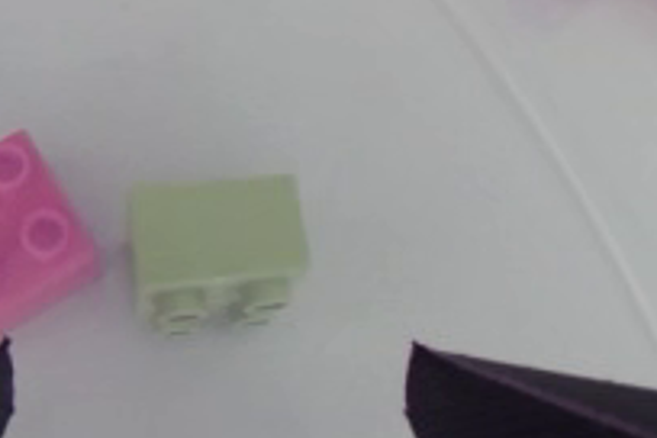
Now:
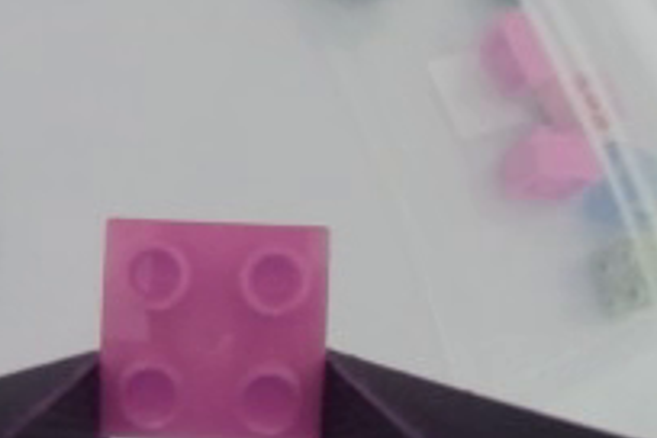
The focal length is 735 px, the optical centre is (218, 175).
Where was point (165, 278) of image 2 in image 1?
moved
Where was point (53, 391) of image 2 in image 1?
on the gripper
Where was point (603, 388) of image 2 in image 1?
out of view
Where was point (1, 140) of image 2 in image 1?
out of view
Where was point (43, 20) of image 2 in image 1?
out of view
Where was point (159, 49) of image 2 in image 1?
out of view
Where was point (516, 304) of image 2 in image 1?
out of view
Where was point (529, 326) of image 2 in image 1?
out of view
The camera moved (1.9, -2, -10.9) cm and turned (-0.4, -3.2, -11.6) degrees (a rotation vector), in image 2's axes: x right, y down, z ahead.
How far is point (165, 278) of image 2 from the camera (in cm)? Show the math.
Match in image 1: it moved, so can't triangulate
Depth ~ 9.7 cm
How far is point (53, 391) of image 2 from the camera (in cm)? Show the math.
Match in image 1: it moves with the camera, so can't triangulate
Depth ~ 7.7 cm
